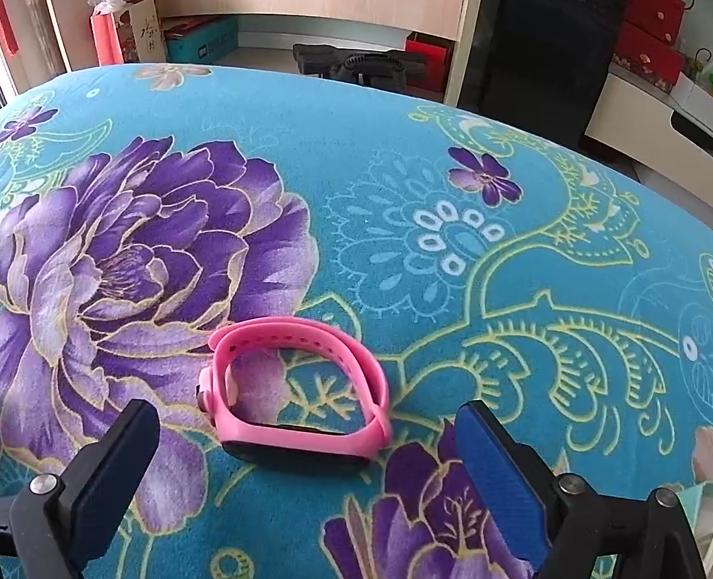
Q: Is the gap between the camera and the spot at pixel 337,385 smaller than 200 mm?
A: Yes
Q: What is the true 3D distance from the spot at pixel 193,2 to the pink wristband located at 298,400, in millimetres? Digits only.
A: 1549
Q: How far does the pink wristband located at 298,400 lie from the point of view of this shot, in millimetres? Digits only.
A: 126
Q: Can you see whether the spot at pixel 323,166 or the spot at pixel 215,41 is farther from the camera?
A: spot at pixel 215,41
Q: How far does the spot at pixel 344,345 lie from the point of view of this shot, in millimetres? Digits only.
A: 125
